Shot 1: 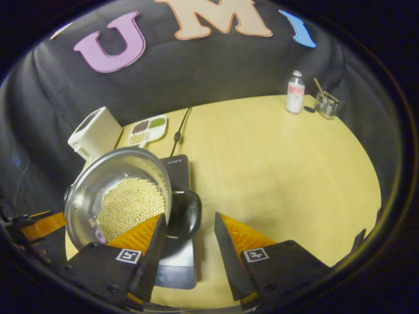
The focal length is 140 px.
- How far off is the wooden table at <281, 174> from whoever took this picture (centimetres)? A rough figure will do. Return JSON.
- {"value_cm": 31}
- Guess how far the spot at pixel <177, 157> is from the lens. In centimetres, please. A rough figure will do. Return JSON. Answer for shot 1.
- {"value_cm": 31}
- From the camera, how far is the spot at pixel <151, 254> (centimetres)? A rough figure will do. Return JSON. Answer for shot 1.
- {"value_cm": 7}
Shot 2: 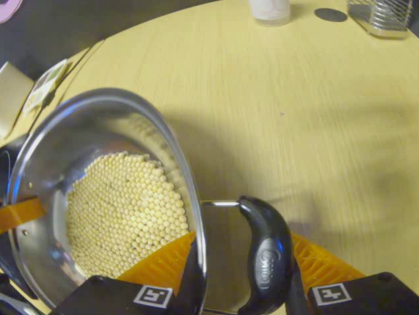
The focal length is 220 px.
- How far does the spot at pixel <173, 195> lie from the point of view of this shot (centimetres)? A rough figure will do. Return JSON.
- {"value_cm": 20}
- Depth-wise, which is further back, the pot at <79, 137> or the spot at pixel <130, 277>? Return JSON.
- {"value": "pot at <79, 137>"}
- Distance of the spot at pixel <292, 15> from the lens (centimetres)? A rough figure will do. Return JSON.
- {"value_cm": 26}
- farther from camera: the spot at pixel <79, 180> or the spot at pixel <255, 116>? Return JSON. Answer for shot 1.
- {"value": "spot at pixel <255, 116>"}
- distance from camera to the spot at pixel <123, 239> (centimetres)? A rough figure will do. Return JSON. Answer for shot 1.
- {"value_cm": 8}
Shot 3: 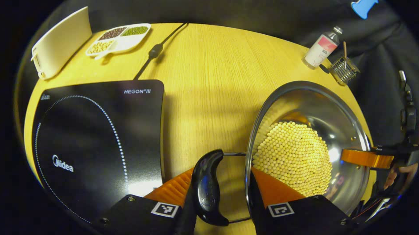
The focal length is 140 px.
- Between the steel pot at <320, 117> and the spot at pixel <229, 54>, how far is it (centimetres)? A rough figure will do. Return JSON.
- {"value_cm": 23}
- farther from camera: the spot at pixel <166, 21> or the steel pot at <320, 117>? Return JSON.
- {"value": "spot at pixel <166, 21>"}
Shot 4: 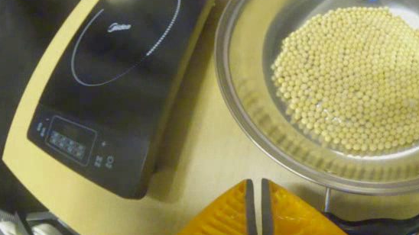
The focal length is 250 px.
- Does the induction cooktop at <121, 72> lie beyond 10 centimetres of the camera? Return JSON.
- {"value": true}
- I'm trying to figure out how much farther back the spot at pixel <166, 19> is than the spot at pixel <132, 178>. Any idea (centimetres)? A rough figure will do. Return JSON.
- {"value_cm": 6}
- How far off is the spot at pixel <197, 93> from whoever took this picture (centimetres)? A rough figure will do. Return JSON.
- {"value_cm": 28}
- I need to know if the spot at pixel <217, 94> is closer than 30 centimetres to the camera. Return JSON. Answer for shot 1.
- {"value": false}
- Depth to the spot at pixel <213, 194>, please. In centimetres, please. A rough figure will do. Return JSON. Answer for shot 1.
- {"value_cm": 30}
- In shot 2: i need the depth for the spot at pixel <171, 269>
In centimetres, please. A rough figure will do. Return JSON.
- {"value_cm": 10}
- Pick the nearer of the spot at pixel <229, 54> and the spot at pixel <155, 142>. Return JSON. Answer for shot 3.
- {"value": "spot at pixel <155, 142>"}
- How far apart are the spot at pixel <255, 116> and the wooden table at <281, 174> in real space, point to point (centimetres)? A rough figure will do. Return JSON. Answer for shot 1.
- {"value_cm": 27}
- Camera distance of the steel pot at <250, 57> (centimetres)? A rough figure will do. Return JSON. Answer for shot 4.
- {"value_cm": 23}
